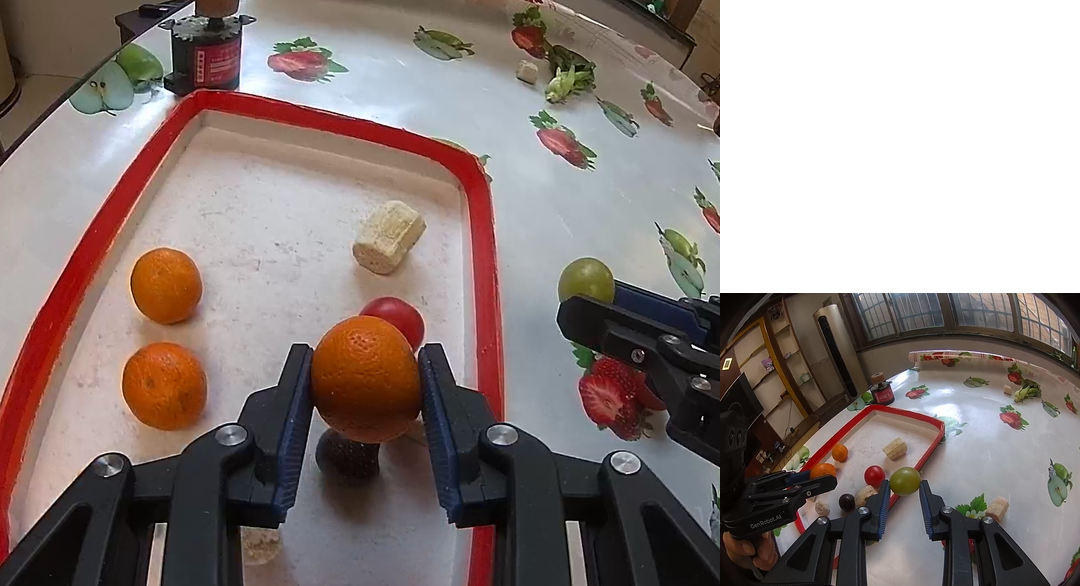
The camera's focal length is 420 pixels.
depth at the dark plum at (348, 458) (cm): 15.5
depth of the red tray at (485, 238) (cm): 23.4
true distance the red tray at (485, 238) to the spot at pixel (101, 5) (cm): 171.1
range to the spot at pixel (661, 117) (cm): 52.0
